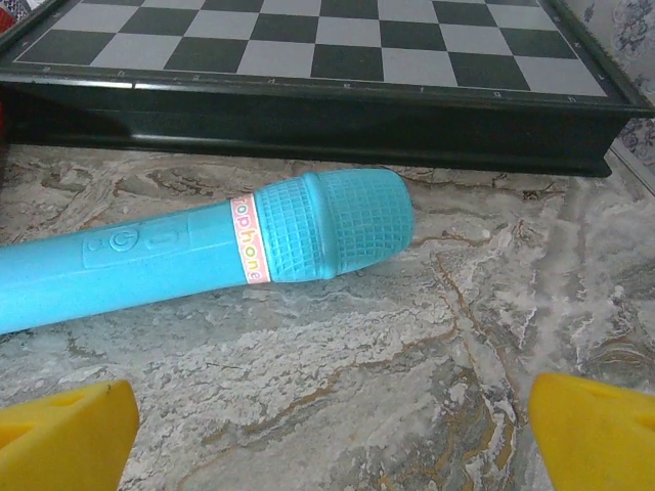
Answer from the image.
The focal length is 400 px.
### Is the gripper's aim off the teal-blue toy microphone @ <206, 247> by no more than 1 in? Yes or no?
no

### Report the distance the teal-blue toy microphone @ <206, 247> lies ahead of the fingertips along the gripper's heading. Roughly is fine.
About 6 cm along the axis.

